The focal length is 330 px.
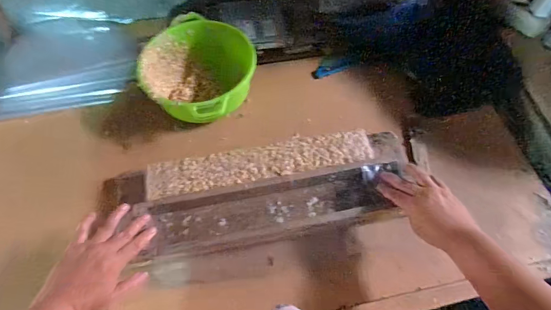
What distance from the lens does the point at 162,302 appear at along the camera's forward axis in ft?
1.606

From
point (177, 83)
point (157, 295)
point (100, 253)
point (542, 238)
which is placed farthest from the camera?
point (177, 83)

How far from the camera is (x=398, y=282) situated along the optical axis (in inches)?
20.21

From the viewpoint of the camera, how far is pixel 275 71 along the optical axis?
2.796ft

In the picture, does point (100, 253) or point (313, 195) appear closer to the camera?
point (100, 253)

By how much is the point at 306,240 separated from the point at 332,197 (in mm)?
85

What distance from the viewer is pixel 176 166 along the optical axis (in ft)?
1.779

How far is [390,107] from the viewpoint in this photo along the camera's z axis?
2.216ft

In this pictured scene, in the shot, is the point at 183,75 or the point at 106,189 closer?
the point at 106,189

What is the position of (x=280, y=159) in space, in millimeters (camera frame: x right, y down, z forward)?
(9, 8, 547)

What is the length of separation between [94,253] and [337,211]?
1.165 feet

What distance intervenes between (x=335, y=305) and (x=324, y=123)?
46.9 cm

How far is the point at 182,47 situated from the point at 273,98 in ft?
0.910

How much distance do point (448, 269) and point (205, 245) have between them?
374 millimetres

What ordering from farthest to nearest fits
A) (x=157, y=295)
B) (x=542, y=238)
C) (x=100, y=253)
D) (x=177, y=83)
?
(x=177, y=83) > (x=542, y=238) > (x=157, y=295) > (x=100, y=253)

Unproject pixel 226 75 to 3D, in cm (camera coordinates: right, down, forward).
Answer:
(-9.7, -15.7, 65.5)

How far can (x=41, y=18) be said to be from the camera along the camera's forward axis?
0.757 metres

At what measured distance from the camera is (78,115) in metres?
0.659

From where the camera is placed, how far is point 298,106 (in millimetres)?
866

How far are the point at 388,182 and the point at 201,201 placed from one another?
296mm

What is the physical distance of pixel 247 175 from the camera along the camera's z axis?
53.6 centimetres

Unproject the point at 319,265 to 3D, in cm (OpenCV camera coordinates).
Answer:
(7.0, 17.2, 51.8)

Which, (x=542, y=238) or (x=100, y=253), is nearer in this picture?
(x=100, y=253)
